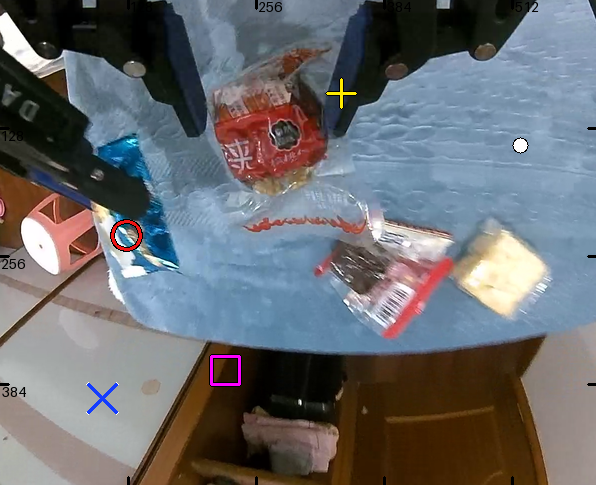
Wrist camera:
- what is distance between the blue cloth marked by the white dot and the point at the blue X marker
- 885 mm.
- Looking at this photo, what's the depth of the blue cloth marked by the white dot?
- 186 mm.
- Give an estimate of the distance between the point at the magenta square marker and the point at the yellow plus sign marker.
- 750 mm.
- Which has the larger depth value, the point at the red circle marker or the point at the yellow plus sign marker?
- The point at the red circle marker.
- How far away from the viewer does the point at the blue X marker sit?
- 579 mm.
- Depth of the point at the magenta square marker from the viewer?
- 714 mm.
